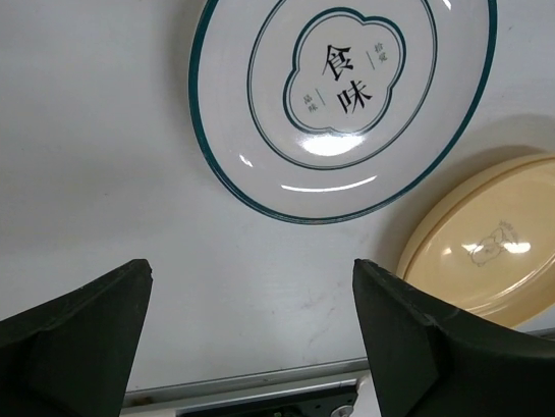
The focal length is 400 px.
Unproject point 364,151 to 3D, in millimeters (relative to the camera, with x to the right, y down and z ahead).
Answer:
(58, -38, 271)

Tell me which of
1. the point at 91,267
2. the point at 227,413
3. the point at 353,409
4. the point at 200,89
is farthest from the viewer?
the point at 353,409

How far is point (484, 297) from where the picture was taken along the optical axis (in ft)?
1.298

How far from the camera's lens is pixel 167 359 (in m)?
0.338

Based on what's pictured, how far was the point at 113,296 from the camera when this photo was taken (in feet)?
0.370

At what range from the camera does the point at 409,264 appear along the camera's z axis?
315mm

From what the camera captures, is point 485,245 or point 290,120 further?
point 485,245

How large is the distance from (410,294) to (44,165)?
0.209 m

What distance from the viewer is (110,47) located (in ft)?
0.653

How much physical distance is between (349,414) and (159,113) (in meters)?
0.420

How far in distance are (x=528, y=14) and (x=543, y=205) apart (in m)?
0.161

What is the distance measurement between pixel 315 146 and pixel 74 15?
0.487ft

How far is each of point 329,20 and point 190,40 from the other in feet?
0.247

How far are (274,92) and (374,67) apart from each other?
0.204 feet

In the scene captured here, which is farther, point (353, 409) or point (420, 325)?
point (353, 409)

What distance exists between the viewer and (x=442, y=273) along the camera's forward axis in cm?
36.0

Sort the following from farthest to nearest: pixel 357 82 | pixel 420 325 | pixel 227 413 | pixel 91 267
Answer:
pixel 227 413 > pixel 91 267 > pixel 357 82 > pixel 420 325

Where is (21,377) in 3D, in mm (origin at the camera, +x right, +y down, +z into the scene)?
(-47, 31, 70)

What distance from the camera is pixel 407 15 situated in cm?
23.0

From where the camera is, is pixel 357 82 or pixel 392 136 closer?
pixel 357 82

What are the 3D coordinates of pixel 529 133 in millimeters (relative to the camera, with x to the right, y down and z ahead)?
(194, -58, 313)

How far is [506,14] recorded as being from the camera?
0.828ft

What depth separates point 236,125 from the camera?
0.769ft
